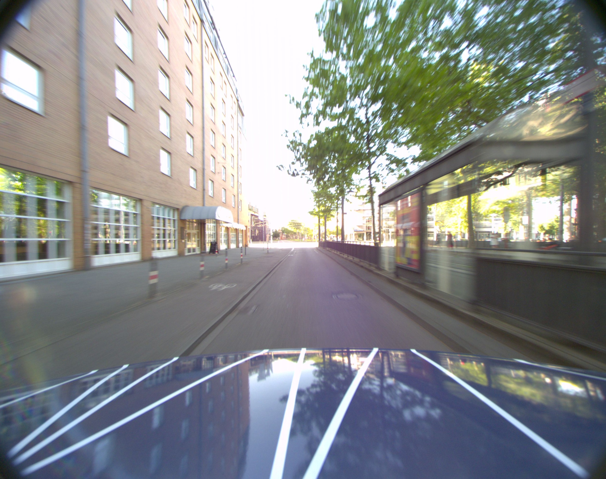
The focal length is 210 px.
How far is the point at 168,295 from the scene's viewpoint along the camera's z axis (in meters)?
6.09

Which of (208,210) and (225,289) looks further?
(208,210)

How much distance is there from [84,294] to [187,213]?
11.6 meters

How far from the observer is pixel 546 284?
7.24 ft

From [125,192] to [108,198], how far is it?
868 millimetres

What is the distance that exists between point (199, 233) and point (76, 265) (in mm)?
11568

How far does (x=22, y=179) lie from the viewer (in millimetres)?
7465

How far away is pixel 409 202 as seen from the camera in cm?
502

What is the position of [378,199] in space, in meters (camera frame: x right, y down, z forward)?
(2.47, -1.41, 7.06)

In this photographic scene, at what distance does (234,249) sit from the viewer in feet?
92.5

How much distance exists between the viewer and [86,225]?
9298 mm

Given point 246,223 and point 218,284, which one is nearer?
point 218,284

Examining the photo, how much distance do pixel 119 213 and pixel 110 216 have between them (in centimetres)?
208

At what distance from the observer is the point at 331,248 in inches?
802

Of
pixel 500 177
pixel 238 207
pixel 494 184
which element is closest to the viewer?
pixel 500 177

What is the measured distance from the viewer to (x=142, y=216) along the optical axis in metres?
12.8

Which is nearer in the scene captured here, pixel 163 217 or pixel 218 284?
pixel 218 284

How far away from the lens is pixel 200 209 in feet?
56.0

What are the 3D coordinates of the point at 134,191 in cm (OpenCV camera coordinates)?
(-970, -289, 1217)

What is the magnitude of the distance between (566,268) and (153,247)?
17.3 metres

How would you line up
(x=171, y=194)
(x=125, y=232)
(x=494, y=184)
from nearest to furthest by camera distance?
(x=494, y=184)
(x=125, y=232)
(x=171, y=194)

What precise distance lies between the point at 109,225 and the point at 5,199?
323cm

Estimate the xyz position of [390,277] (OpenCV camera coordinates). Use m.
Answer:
(2.68, 1.12, 6.60)
